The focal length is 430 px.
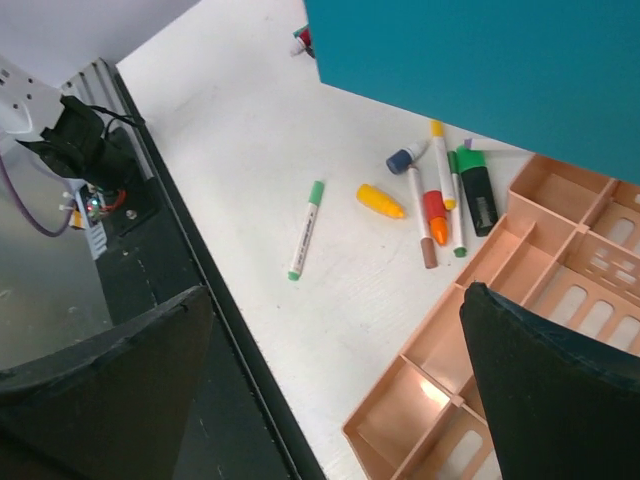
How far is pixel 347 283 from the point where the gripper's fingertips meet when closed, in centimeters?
31.4

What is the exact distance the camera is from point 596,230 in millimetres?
392

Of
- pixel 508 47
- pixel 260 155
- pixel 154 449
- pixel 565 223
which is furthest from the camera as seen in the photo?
pixel 260 155

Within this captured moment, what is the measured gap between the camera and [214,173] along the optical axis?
0.592 metres

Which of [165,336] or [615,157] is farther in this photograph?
[615,157]

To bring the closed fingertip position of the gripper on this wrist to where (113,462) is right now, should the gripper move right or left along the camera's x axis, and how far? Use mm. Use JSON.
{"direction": "left", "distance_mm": 46}

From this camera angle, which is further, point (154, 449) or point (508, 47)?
point (508, 47)

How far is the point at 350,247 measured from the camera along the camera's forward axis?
47.6 centimetres

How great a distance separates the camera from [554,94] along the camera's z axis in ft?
0.649

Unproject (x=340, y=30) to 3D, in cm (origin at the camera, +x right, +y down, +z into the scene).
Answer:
(1.1, -11.3, 23.3)

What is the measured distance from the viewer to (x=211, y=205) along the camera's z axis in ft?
1.874

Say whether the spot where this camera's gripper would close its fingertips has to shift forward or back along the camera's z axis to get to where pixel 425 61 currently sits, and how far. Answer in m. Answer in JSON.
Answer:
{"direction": "forward", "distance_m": 0.071}

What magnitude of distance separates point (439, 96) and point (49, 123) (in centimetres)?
47.2

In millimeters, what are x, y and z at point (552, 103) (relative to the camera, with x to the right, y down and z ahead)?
(112, -66, 203)

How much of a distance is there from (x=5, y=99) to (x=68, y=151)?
8.2 centimetres

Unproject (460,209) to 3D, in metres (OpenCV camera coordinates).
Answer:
(0.146, -0.031, 0.440)

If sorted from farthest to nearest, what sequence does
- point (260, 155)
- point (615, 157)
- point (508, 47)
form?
point (260, 155)
point (615, 157)
point (508, 47)

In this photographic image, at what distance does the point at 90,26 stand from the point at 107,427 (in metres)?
0.865

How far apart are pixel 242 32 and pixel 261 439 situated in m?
0.596

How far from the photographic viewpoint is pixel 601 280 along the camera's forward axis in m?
0.363

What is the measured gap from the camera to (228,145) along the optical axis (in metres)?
0.603

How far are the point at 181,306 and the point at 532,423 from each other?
93 mm

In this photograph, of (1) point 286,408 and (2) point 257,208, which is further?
(2) point 257,208

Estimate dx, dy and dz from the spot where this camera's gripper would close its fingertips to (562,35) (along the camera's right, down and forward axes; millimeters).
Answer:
(94, -103, 22)

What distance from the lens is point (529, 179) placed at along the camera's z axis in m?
0.375

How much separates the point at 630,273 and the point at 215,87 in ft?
1.915

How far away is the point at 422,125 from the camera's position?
1.663 feet
